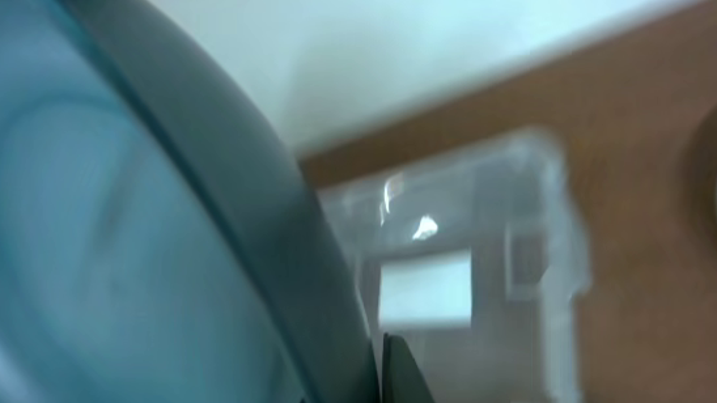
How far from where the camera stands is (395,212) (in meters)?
0.46

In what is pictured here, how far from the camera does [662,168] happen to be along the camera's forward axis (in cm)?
36.7

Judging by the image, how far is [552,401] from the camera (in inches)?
13.93

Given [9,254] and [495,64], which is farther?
[495,64]

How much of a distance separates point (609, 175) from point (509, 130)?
0.12 metres

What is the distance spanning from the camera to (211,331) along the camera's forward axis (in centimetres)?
12.5

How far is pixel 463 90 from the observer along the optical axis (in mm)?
557

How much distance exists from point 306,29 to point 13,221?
456 millimetres

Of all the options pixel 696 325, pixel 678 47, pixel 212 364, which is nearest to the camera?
pixel 212 364

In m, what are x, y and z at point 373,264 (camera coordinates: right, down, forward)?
(0.019, 0.081, 0.542)

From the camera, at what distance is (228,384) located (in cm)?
12.8

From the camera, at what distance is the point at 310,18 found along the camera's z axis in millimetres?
517

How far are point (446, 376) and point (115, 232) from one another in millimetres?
374

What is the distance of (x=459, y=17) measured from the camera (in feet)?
1.59

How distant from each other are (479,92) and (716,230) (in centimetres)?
29.5

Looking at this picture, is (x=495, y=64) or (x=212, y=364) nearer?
(x=212, y=364)

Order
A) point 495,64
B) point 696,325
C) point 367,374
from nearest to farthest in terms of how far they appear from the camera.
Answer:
point 367,374 < point 696,325 < point 495,64

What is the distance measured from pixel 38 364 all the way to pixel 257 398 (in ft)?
0.29

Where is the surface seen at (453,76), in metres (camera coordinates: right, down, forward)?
(0.128, -0.168, 0.573)

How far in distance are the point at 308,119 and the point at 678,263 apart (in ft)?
1.77

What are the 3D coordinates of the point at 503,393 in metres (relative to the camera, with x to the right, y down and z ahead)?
(0.131, 0.174, 0.382)

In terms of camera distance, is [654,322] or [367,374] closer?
[367,374]

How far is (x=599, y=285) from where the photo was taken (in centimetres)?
36.4
